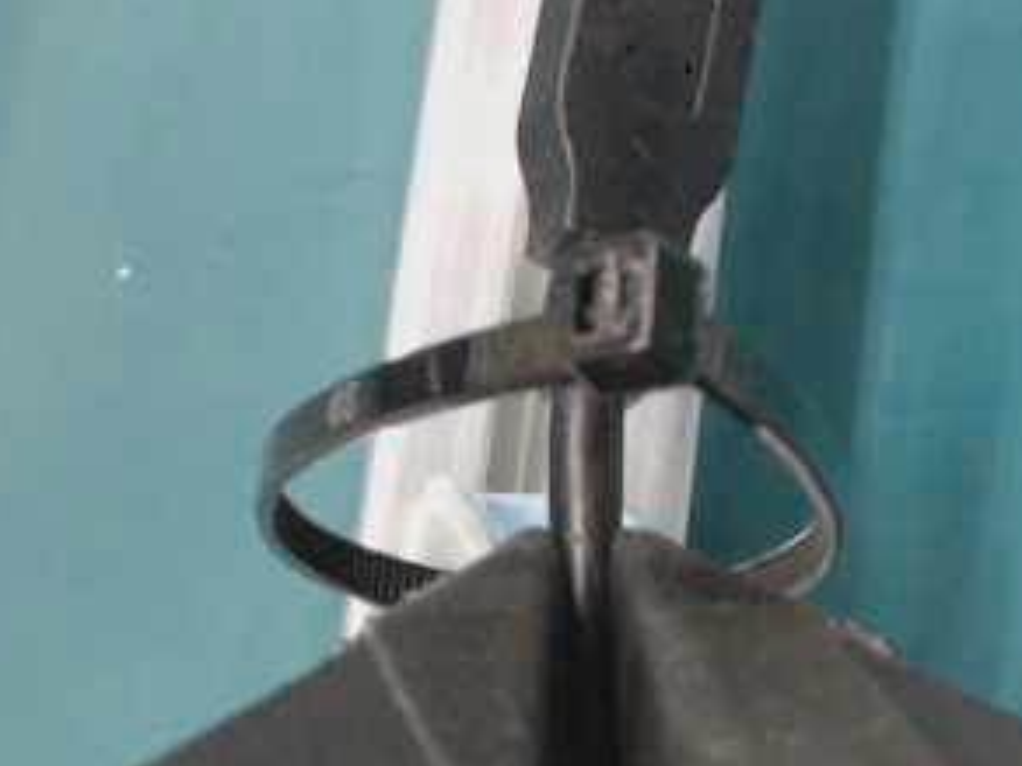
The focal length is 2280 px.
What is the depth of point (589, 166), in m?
0.144
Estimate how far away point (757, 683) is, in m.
0.119
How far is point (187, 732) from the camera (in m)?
0.229
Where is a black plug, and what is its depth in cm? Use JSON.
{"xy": [638, 54], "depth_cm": 14.7}
